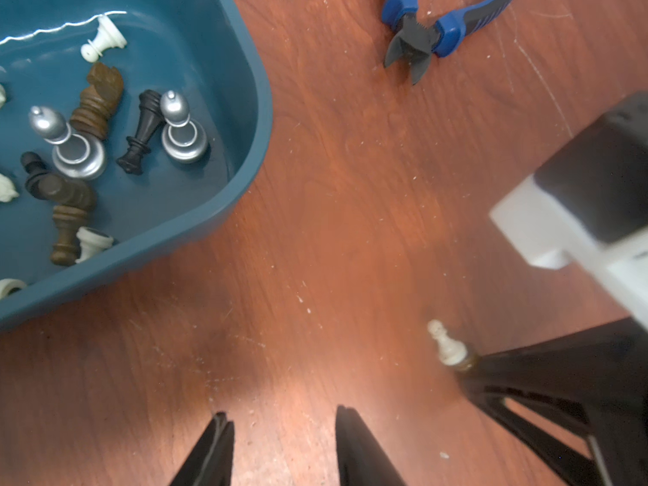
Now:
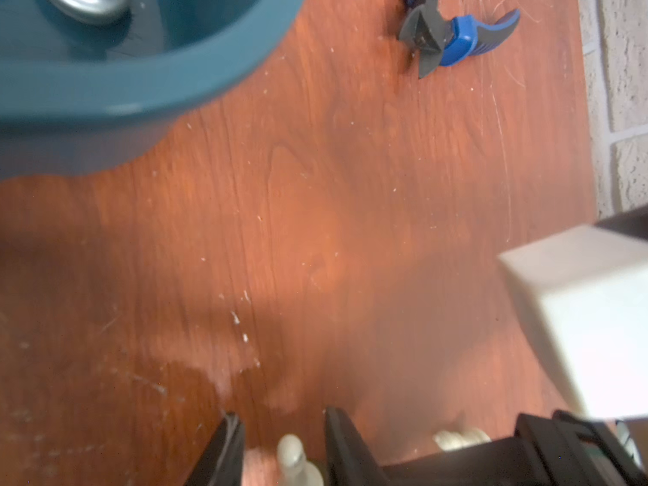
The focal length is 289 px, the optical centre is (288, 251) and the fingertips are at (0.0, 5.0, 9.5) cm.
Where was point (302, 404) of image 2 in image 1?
[360, 349]
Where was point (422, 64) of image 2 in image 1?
[413, 72]
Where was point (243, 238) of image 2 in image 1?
[295, 248]
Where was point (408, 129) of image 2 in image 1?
[418, 124]
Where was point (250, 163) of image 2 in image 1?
[290, 200]
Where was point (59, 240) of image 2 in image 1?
[200, 272]
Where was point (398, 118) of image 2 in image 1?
[405, 120]
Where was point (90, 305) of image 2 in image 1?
[218, 303]
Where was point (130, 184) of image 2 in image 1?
[225, 234]
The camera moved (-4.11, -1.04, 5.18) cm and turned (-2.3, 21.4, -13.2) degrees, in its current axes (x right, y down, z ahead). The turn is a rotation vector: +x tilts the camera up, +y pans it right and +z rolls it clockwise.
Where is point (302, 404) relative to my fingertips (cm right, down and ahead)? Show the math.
Match in image 1: (360, 349)
Lens distortion: small
Without the rotation = (360, 349) rotated by (2.3, -21.4, 13.2) degrees = (229, 337)
Shift in x = 229 − 302 = -73 px
Pixels from centre = 229 − 288 = -59 px
Depth = (focal length × move right − pixels from centre × move ahead) / shift = (289 × (-4.11) − (-59) × 5.18) / (-73) = (-1187.79 − (-305.62)) / (-73) = -882.17 / (-73) = 12.1 cm
Right of the camera ≈ 0.6 cm
Down from the camera ≈ 6.0 cm
From the fingertips = (right, down, depth) − fingertips = (0.6, 6.0, 12.1) − (0.0, 5.0, 9.5) = (0.6, 1.0, 2.6) cm
Between the fingers? no
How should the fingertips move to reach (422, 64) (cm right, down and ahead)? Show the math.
Match in image 1: (413, 72)
Lens distortion: small
Without the rotation = (413, 72) rotated by (2.3, -21.4, 13.2) degrees = (335, 95)
Shift in x = 335 − 422 = -87 px
Pixels from centre = 335 − 288 = 47 px
Depth = (focal length × move right − pixels from centre × move ahead) / shift = (289 × (-4.11) − 47 × 5.18) / (-87) = (-1187.79 − 243.46) / (-87) = -1431.25 / (-87) = 16.5 cm
Right of the camera ≈ 7.6 cm
Down from the camera ≈ -10.1 cm
From the fingertips = (right, down, depth) − fingertips = (7.6, -10.1, 16.5) − (0.0, 5.0, 9.5) = (7.6, -15.1, 7.0) cm
Between the fingers? no
